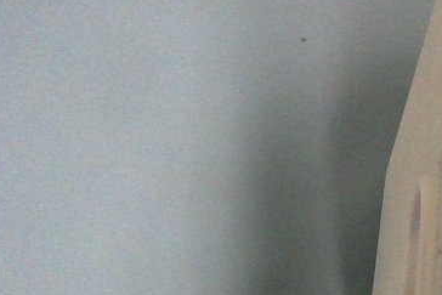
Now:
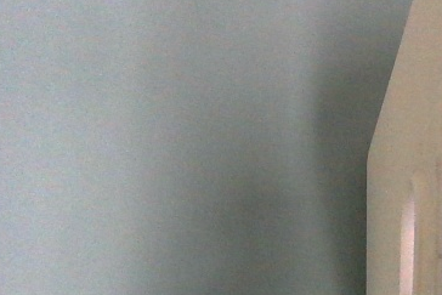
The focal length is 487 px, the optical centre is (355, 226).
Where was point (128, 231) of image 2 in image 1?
out of view
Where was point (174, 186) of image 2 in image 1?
out of view
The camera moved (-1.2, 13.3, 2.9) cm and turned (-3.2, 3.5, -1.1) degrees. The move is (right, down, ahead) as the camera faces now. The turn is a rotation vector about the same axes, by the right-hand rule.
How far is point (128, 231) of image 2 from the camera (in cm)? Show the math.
In image 1: out of view, so can't triangulate
Estimated depth ~ 27.9 cm
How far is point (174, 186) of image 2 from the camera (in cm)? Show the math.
In image 1: out of view, so can't triangulate
Estimated depth ~ 28.3 cm
